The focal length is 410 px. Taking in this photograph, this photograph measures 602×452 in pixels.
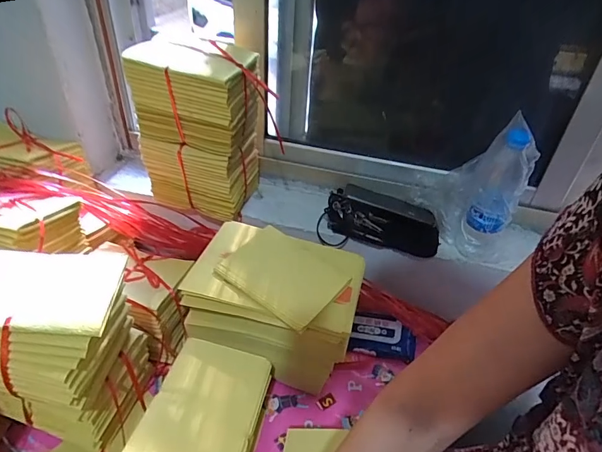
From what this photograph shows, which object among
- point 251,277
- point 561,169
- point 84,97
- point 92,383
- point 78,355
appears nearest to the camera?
point 78,355

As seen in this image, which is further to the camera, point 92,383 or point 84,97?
point 84,97

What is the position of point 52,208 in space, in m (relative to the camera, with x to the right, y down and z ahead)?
(-0.364, -0.026, 0.616)

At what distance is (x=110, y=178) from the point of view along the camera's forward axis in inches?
33.66

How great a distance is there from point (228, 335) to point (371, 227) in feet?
0.96

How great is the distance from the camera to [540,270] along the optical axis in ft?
0.87

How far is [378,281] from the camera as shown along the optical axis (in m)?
0.74

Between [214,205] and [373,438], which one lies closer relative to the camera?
[373,438]

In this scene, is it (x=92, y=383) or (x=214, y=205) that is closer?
(x=92, y=383)

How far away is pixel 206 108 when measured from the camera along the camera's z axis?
61.8 centimetres

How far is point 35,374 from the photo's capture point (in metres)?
0.42

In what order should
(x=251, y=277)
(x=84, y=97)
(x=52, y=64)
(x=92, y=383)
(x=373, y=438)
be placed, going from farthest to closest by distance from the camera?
(x=84, y=97) → (x=52, y=64) → (x=251, y=277) → (x=92, y=383) → (x=373, y=438)

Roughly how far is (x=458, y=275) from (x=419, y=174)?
19.1 centimetres

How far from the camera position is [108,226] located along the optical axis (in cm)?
71.0

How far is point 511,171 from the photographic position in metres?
0.58

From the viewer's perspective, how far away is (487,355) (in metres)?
0.28

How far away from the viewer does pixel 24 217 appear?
0.59 metres

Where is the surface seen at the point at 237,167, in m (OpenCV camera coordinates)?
(-0.109, -0.100, 0.714)

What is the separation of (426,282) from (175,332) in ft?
1.41

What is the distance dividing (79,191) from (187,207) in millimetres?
175

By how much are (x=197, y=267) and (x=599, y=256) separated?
49.1 cm

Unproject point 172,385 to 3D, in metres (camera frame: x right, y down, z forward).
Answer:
(-0.155, 0.193, 0.503)

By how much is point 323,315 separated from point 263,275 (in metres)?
0.10
